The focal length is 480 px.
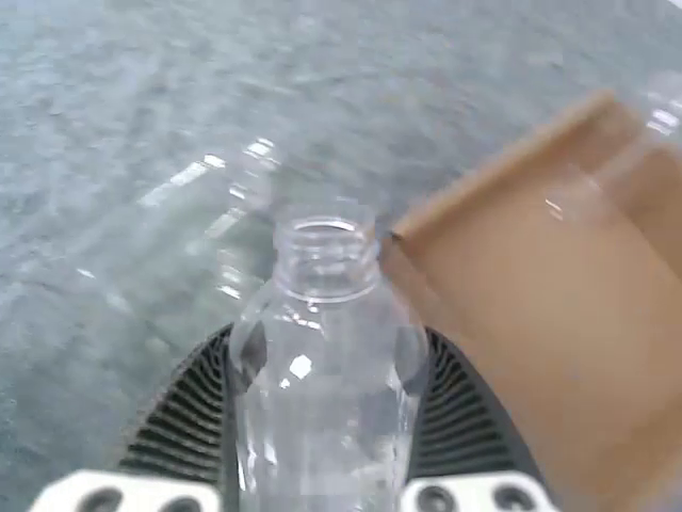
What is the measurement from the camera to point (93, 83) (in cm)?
30.7

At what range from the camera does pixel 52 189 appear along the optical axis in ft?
0.921

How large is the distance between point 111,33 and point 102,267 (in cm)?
16.2

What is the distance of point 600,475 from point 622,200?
0.161 m

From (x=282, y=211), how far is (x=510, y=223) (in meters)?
0.138

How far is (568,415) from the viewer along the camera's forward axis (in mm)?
261

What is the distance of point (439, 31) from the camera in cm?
33.5

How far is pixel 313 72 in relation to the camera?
1.041 feet

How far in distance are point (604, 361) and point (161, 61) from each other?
1.058 feet

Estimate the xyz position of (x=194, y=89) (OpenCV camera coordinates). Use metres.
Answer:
(-0.090, -0.104, 0.307)

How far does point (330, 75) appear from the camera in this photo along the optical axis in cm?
31.7

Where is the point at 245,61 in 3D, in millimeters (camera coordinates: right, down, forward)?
(-60, -125, 316)

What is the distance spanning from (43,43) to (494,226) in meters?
0.313

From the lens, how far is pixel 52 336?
253 millimetres

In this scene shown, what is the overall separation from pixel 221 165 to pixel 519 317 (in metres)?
0.196

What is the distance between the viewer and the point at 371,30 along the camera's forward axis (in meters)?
0.331

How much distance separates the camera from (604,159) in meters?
0.304

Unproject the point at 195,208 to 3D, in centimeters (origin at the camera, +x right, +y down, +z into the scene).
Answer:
(-8.3, -2.6, 28.2)
